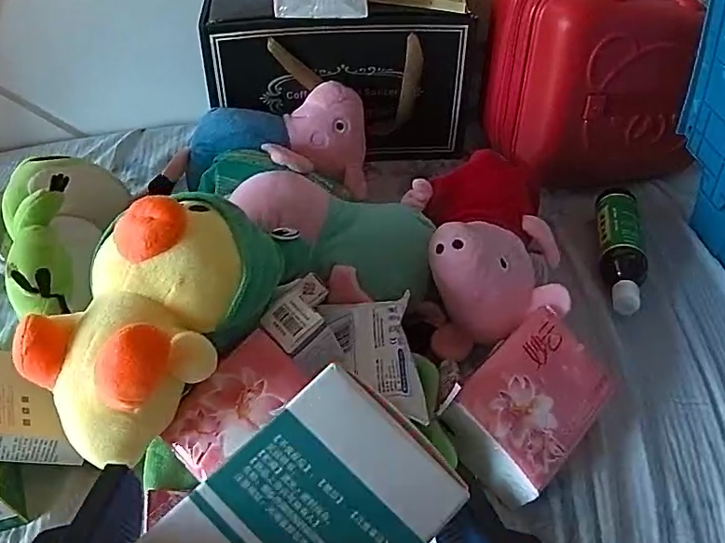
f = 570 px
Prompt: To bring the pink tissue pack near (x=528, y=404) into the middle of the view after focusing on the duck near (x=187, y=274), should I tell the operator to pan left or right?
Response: right

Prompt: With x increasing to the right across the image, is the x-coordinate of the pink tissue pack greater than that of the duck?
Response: yes

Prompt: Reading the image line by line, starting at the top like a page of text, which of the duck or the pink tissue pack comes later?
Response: the pink tissue pack

